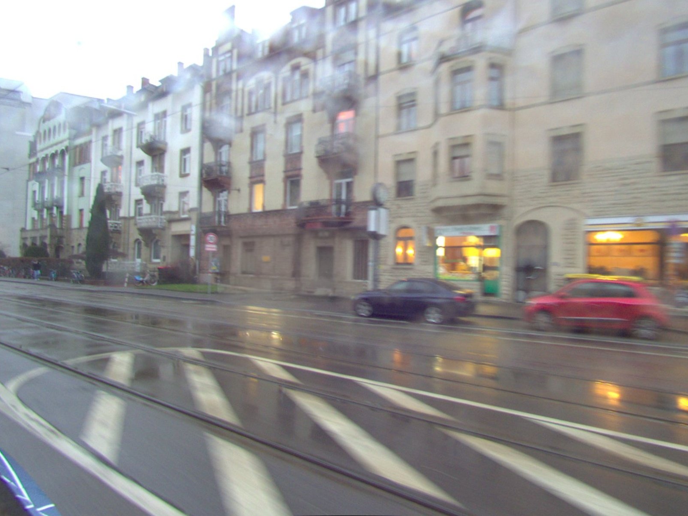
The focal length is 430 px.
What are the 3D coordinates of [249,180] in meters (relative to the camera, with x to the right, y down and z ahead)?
(-6.63, -5.27, 30.17)

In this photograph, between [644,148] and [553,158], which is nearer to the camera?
[644,148]

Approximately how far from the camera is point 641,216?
16034mm

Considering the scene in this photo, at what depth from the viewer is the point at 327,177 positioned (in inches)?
1009

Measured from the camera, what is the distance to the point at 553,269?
17.8 meters

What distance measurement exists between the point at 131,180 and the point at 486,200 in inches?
1363

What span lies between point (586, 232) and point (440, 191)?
249 inches

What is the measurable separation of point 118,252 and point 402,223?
30708 millimetres

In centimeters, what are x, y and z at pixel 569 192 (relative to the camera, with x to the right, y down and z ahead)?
(934, -262, 1761)

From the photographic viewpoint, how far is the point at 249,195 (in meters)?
30.1

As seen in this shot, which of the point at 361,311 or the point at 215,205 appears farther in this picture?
the point at 215,205

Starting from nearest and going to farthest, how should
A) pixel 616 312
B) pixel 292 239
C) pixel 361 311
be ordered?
pixel 616 312, pixel 361 311, pixel 292 239

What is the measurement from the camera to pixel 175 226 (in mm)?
35278

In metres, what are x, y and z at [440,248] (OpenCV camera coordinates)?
(4.75, -0.45, 20.88)

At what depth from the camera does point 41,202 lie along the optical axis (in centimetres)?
5421

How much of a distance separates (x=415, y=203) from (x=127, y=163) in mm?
31391

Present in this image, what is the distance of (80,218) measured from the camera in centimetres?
4804

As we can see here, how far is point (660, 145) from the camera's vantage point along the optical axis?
15924 mm

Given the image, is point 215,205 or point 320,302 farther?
point 215,205

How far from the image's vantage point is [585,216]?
1718 cm

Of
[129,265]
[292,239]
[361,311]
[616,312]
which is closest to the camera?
[616,312]

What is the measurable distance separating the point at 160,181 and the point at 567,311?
3301 cm

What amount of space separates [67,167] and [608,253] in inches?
2102
